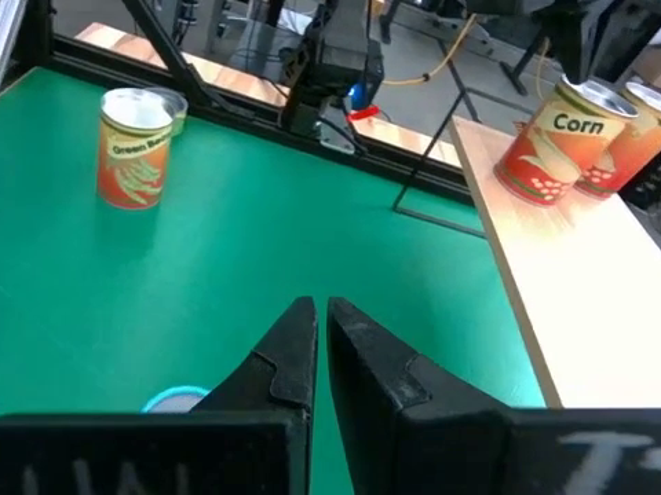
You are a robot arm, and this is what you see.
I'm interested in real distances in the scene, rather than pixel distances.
the spot at pixel (132,116) / the spot at pixel (292,106) distance: 0.261m
depth offset the spot at pixel (417,57) relative to the spot at pixel (132,116): 3.244m
measured depth of the spot at pixel (292,106): 0.603m
estimated 3D distance, the spot at pixel (420,270) to the spot at pixel (455,351): 0.109m
the spot at pixel (455,351) depth from viewpoint: 0.472m
the spot at pixel (353,321) distance to camera: 0.093m
nearer item, the spot at pixel (561,54) vs the spot at pixel (420,270): The spot at pixel (561,54)
